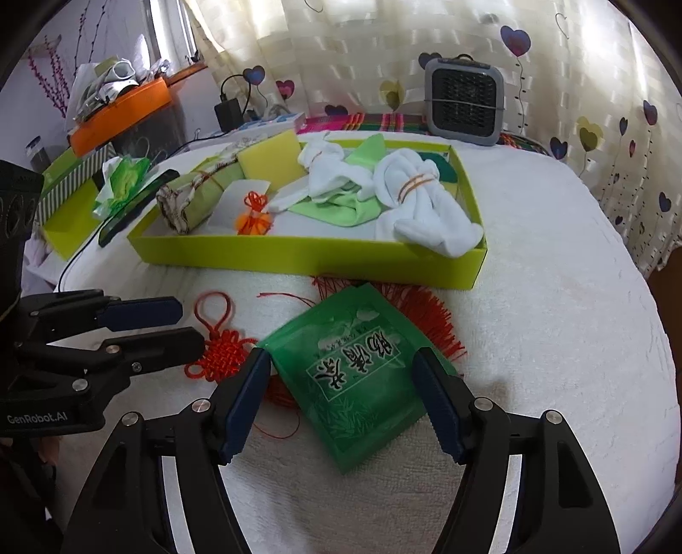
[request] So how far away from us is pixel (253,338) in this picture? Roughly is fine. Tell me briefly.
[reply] Around 6 in.
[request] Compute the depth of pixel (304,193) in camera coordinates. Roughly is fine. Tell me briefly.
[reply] Looks like 8 in.
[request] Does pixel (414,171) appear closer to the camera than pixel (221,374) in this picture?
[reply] no
